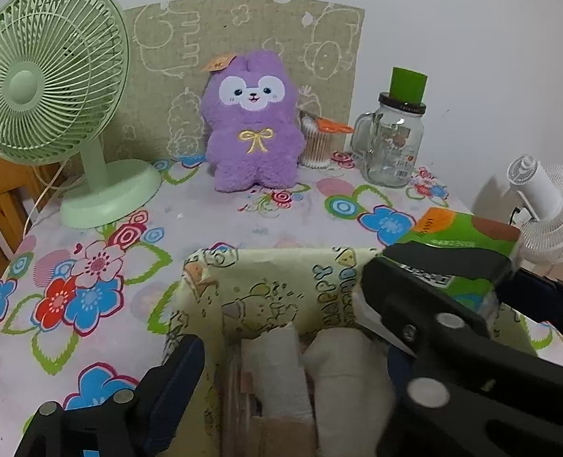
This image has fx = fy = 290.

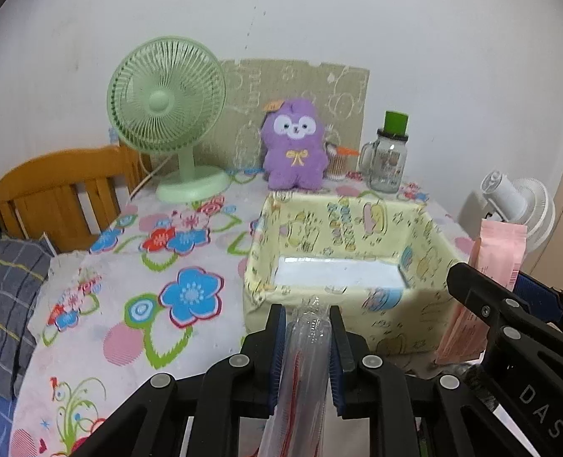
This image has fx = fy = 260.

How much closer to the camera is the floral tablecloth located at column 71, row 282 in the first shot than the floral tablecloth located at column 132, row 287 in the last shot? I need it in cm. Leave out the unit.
4.3
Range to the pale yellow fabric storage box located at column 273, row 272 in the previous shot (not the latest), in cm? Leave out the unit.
15.8
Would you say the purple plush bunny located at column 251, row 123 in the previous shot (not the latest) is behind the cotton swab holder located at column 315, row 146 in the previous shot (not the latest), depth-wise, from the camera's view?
no
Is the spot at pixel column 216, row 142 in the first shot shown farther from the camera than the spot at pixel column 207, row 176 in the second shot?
no
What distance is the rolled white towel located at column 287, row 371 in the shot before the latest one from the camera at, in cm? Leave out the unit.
14.8
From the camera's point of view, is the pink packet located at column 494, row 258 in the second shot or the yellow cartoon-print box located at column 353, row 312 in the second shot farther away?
yellow cartoon-print box
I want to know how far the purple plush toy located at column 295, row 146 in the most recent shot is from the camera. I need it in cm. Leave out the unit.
50.5
